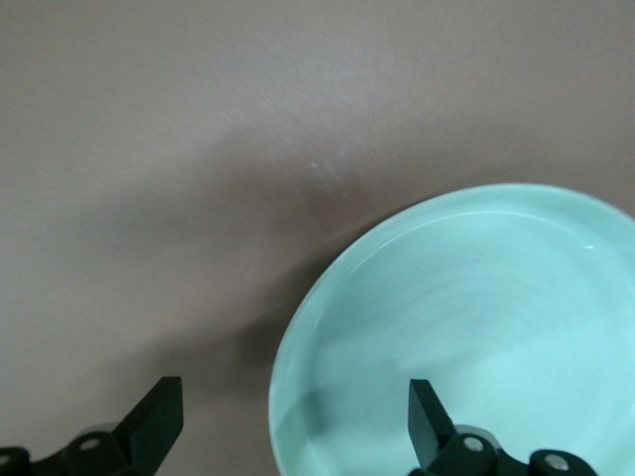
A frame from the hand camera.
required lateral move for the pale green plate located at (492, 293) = Right.
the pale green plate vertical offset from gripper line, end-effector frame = Up 1.6 in.
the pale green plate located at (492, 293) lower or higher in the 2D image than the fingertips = Higher.
